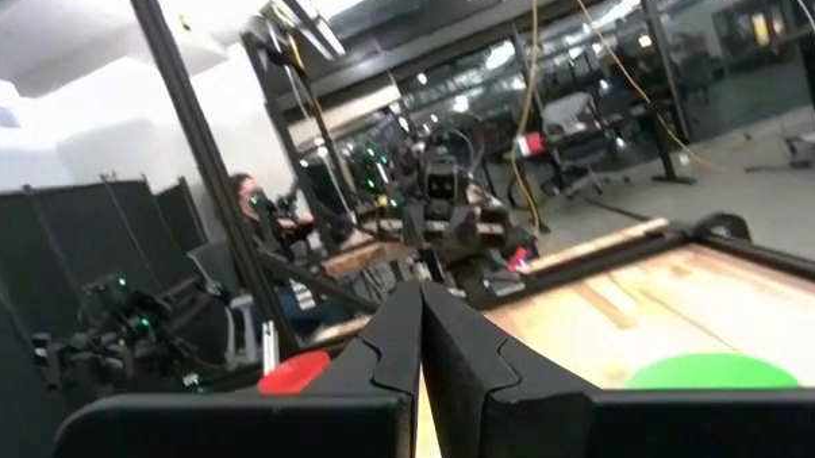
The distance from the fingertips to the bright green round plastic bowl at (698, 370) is 0.387 meters.
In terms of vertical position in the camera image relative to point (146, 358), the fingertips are further up.
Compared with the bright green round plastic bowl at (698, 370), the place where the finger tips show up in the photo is higher.
